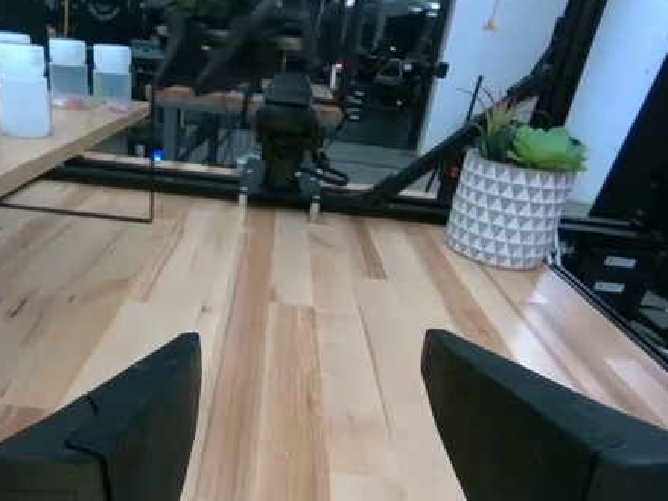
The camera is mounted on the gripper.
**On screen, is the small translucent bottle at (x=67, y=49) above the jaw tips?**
Yes.

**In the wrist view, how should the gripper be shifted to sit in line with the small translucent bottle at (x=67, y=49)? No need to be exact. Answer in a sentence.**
For the TCP to aim directly at the small translucent bottle at (x=67, y=49), the required in-plane correction is 186mm to the left and 89mm up.

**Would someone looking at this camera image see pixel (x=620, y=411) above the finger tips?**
No.

